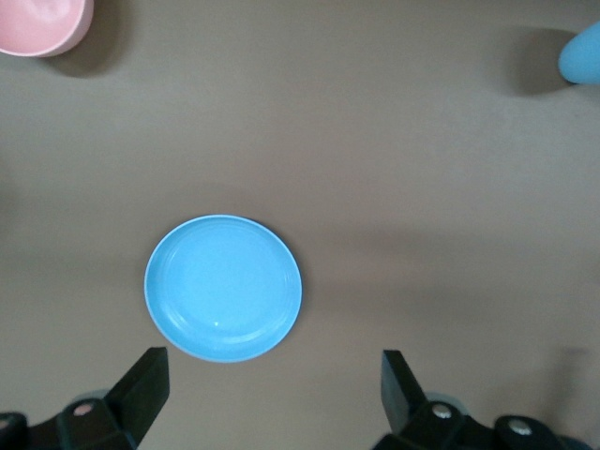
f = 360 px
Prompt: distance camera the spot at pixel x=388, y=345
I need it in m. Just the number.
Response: 0.510

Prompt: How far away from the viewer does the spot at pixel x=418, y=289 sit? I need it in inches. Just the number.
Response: 19.4

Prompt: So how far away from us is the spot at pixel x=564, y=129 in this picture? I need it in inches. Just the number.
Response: 17.8

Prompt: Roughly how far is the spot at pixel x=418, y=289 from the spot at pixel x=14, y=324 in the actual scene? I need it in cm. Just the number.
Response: 54.8

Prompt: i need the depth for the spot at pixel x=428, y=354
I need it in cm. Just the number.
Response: 51.5

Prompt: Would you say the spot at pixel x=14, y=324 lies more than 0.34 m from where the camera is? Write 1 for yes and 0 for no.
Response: 1

